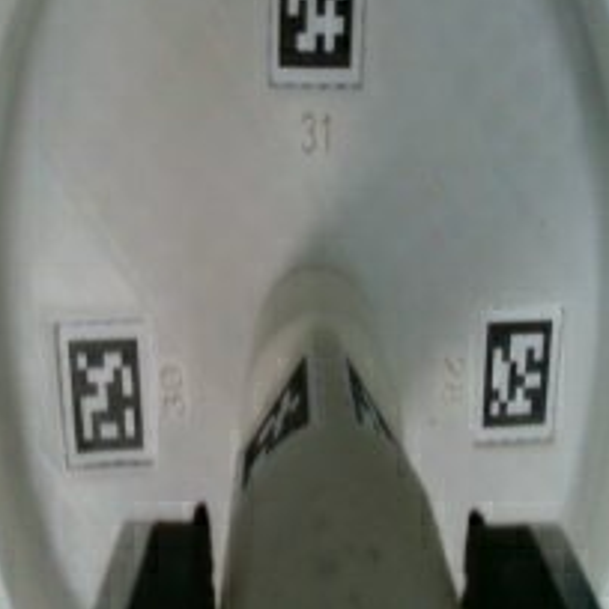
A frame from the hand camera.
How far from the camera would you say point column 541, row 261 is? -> 144 millimetres.
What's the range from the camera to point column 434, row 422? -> 151 millimetres.
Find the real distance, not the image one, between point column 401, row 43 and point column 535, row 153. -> 44 millimetres.
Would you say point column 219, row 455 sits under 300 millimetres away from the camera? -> Yes.
